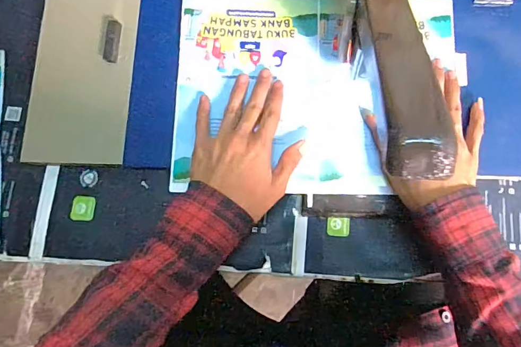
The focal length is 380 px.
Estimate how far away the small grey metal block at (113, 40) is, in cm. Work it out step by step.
Endpoints: (114, 18), (108, 63)
True span ~ 4.9 cm
Span in the image = sqrt((114 - 108)**2 + (63 - 18)**2) = 45 px
Depth = focal length * true span / span in the image = 380 * 4.9 / 45 = 41.4 cm
